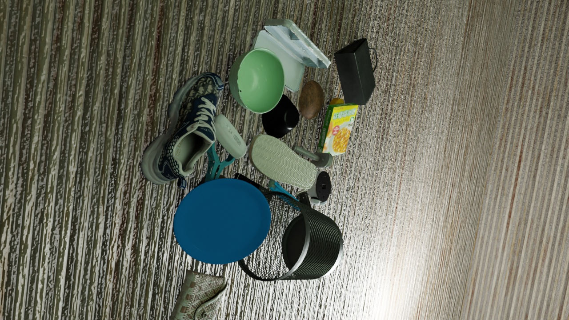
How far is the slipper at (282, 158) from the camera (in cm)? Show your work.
Opposite edges: (250, 142), (313, 184)
True size across the view ~ 20.7 cm
Size in the image = sqrt((313 - 250)**2 + (184 - 142)**2) = 76 px
Focal length ~ 410 px
Depth = focal length * true size / size in the image = 410 * 20.7 / 76 = 111.7 cm
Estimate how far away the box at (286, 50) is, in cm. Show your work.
Opposite edges: (254, 38), (299, 88)
True size across the view ~ 17.4 cm
Size in the image = sqrt((299 - 254)**2 + (88 - 38)**2) = 67 px
Depth = focal length * true size / size in the image = 410 * 17.4 / 67 = 106.5 cm
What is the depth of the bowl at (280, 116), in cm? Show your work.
Opposite edges: (266, 133), (294, 105)
True size across the view ~ 10.7 cm
Size in the image = sqrt((294 - 266)**2 + (133 - 105)**2) = 40 px
Depth = focal length * true size / size in the image = 410 * 10.7 / 40 = 109.7 cm
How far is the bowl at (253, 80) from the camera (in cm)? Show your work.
Opposite edges: (260, 48), (260, 114)
True size across the view ~ 15.7 cm
Size in the image = 114 - 48 = 66 px
Depth = focal length * true size / size in the image = 410 * 15.7 / 66 = 97.5 cm
